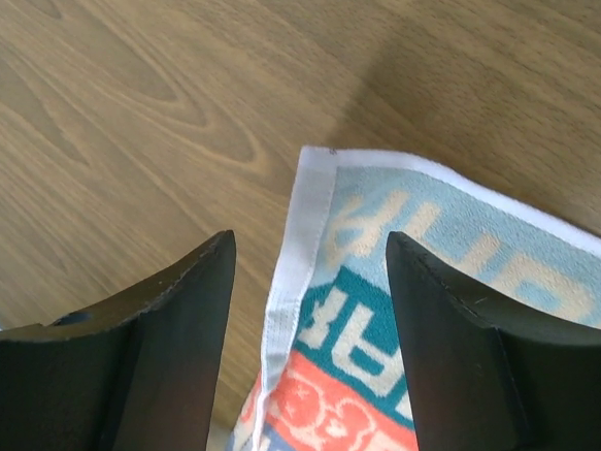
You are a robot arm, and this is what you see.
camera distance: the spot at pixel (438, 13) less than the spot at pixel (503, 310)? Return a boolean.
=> false
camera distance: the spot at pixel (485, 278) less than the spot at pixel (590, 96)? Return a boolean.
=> false
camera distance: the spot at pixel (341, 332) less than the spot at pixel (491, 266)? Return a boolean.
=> false
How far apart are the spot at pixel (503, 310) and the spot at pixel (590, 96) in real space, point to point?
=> 110 mm
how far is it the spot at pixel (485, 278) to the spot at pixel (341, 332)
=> 79 mm
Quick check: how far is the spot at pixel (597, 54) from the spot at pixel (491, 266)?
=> 90 mm
